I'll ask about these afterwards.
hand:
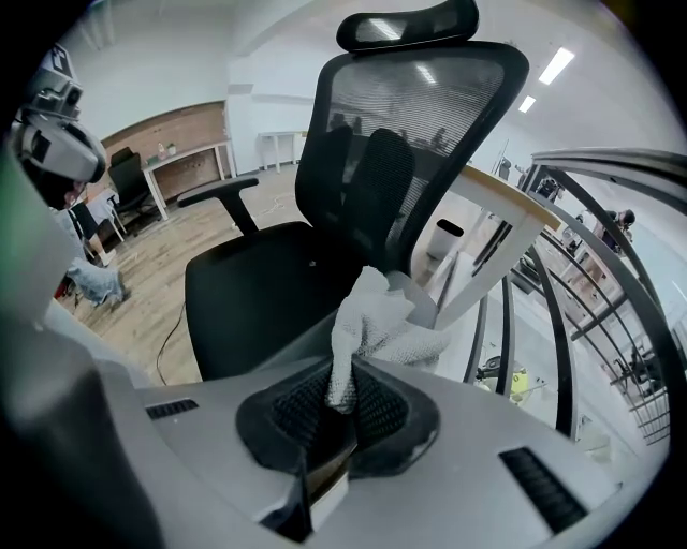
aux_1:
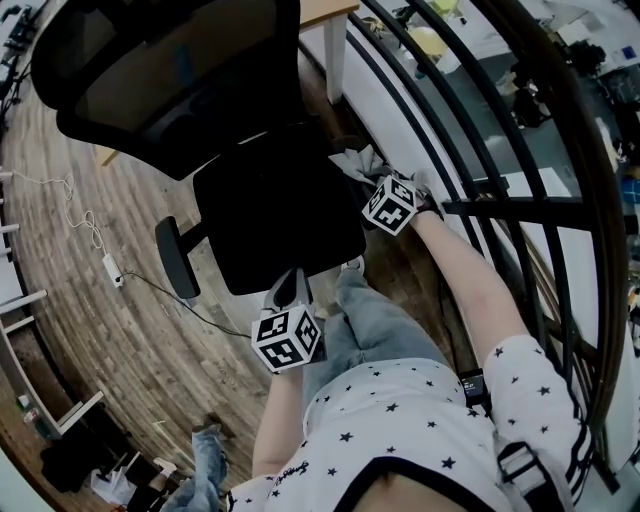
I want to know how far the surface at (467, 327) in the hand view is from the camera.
Roughly 69.2 cm from the viewpoint.
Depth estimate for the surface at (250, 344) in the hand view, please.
Its depth is about 28.0 cm.
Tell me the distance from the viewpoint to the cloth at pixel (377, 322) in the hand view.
Roughly 12.4 cm from the viewpoint.
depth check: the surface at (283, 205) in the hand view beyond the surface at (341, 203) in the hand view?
Yes.
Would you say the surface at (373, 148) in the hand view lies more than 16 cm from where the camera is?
Yes.
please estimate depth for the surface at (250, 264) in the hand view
The depth is 41.1 cm.
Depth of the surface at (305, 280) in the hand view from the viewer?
It's 40.0 cm away.
